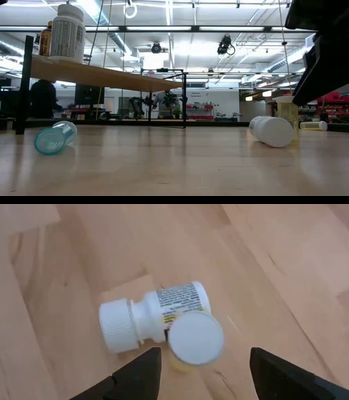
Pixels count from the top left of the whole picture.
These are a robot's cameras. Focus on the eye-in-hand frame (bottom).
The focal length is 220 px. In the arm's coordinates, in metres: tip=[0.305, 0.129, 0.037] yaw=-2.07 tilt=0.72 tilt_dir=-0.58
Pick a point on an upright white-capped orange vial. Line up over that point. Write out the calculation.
Upright white-capped orange vial: at (194, 338)
Going straight down, the gripper lands at: (208, 354)
Gap right in the picture ≈ -0.008 m
Gap up in the picture ≈ 0.006 m
Picture right, in the arm's axes = (cos(yaw), sin(yaw)) = (cos(-2.07), sin(-2.07)) = (-0.479, -0.878)
Picture up, in the arm's axes = (-sin(yaw), cos(yaw)) = (0.878, -0.479)
Move = gap right × picture right + gap up × picture up = -0.008 × (-0.479, -0.878) + 0.006 × (0.878, -0.479) = (0.009, 0.004) m
Goal = tip + move = (0.305, 0.129) + (0.009, 0.004) = (0.314, 0.133) m
Length of the move = √(0.009² + 0.004²) = 0.010 m
Lined up before moving (within 0.02 m)? 0.010 < 0.02, so yes
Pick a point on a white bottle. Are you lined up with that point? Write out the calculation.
White bottle: at (152, 315)
Going straight down, the gripper lands at: (208, 354)
Gap right in the picture ≈ -0.031 m
Gap up in the picture ≈ 0.028 m
Picture right, in the arm's axes = (cos(yaw), sin(yaw)) = (cos(-2.07), sin(-2.07)) = (-0.479, -0.878)
Picture up, in the arm's axes = (-sin(yaw), cos(yaw)) = (0.878, -0.479)
Move = gap right × picture right + gap up × picture up = -0.031 × (-0.479, -0.878) + 0.028 × (0.878, -0.479) = (0.039, 0.014) m
Goal = tip + move = (0.305, 0.129) + (0.039, 0.014) = (0.344, 0.143) m
Length of the move = √(0.039² + 0.014²) = 0.041 m
Lined up (within 0.02 m)? 0.041 ≥ 0.02, so no
